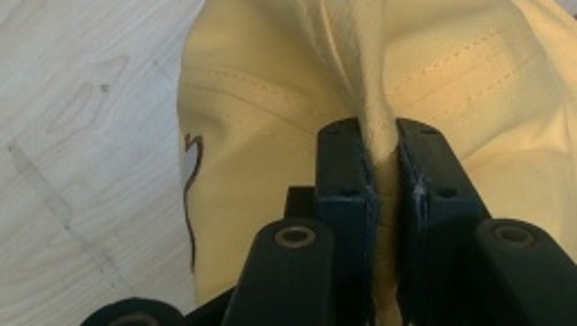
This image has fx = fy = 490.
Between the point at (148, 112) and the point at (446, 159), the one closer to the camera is the point at (446, 159).
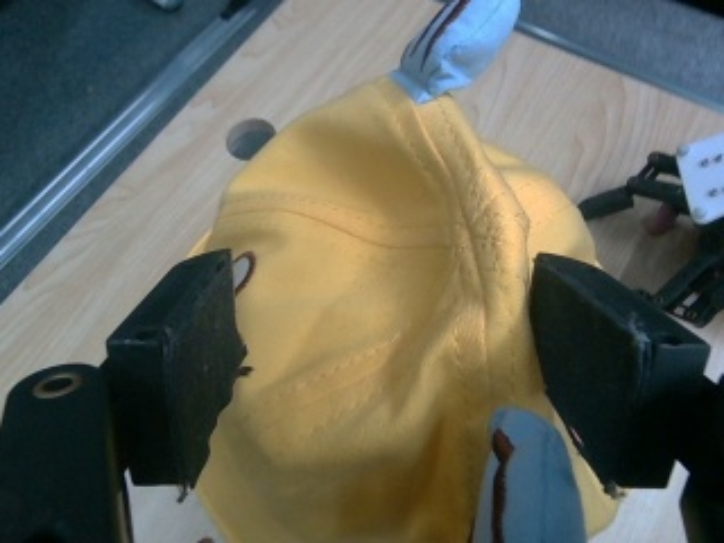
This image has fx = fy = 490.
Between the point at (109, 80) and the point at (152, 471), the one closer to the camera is the point at (152, 471).
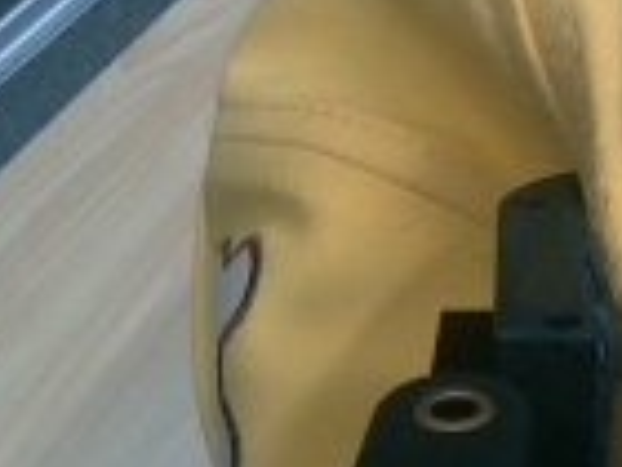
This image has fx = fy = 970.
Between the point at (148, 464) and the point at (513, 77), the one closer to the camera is the point at (513, 77).
